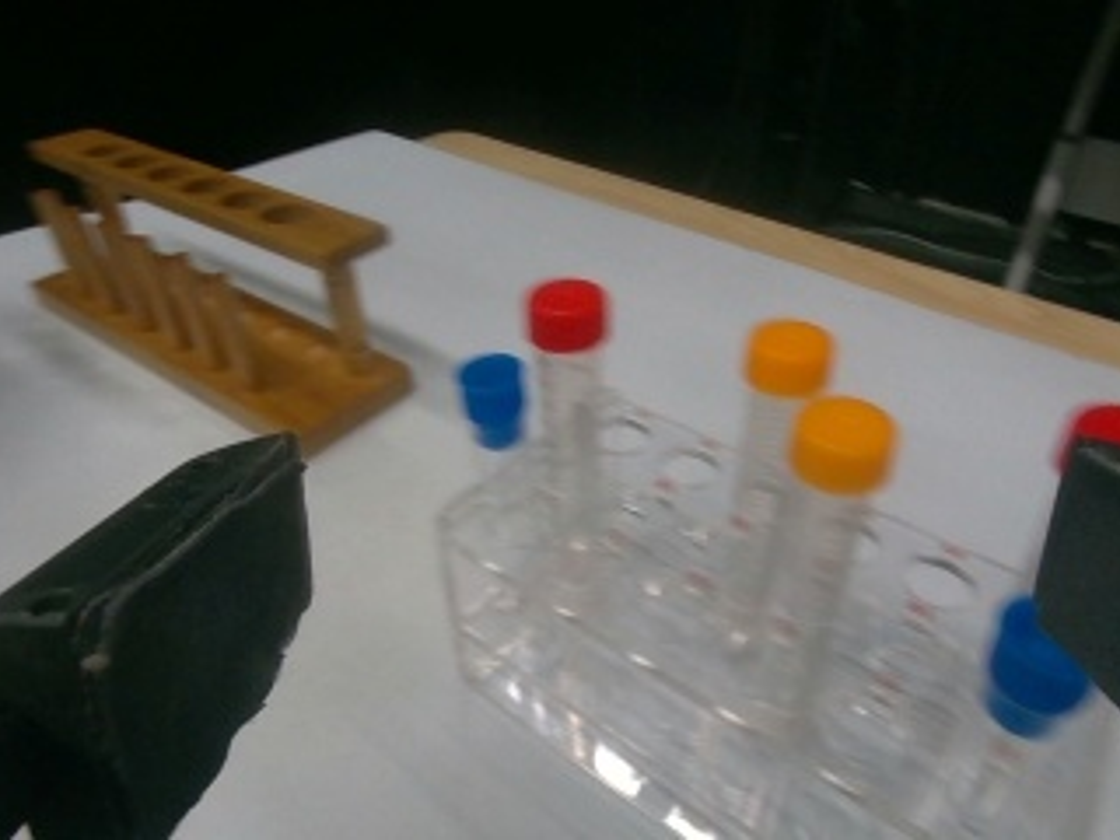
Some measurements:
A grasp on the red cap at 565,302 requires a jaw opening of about 17 mm.
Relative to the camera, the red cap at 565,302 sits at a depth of 182 mm.
